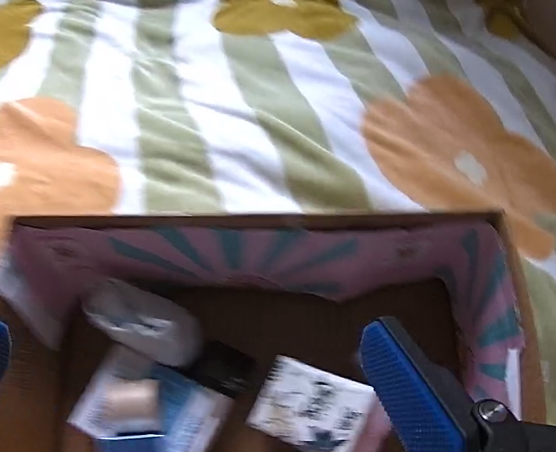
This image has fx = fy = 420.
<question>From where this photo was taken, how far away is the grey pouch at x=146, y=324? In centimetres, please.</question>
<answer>23.8 cm.</answer>
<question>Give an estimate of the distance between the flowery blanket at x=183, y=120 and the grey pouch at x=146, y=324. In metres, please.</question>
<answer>0.273 m.</answer>
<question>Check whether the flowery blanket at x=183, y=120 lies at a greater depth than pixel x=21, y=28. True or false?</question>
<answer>False.</answer>
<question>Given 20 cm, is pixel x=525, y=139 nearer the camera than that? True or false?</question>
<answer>False.</answer>
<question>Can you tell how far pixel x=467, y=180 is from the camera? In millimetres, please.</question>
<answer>450 mm.</answer>
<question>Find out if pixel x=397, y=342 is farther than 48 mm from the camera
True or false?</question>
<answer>True.</answer>
